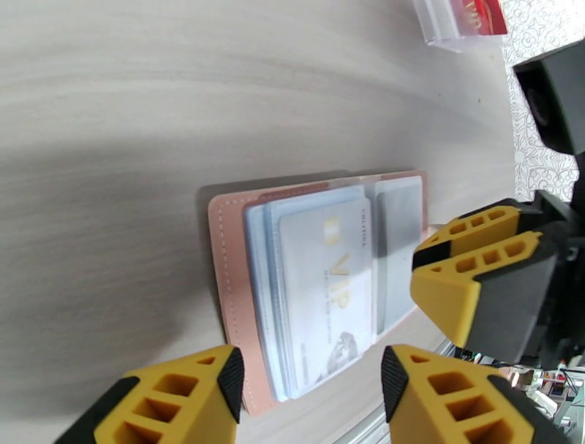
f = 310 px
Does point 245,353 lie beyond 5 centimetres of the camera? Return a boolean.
True
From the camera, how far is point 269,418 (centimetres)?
13.3
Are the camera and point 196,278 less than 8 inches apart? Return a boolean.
True
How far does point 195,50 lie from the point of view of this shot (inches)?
3.8
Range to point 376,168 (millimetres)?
175
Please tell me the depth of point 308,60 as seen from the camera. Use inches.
5.3
